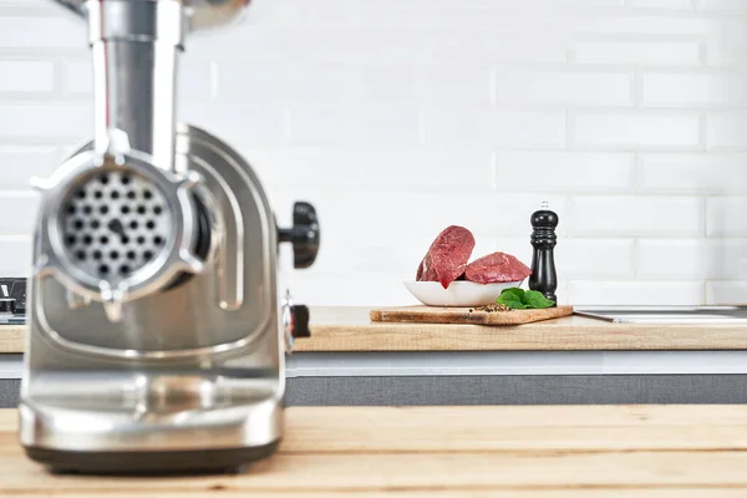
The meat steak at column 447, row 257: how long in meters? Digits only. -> 0.13
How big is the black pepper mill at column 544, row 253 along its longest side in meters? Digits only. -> 0.21
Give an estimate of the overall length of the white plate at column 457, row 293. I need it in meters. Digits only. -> 0.22
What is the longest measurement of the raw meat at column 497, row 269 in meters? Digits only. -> 0.13
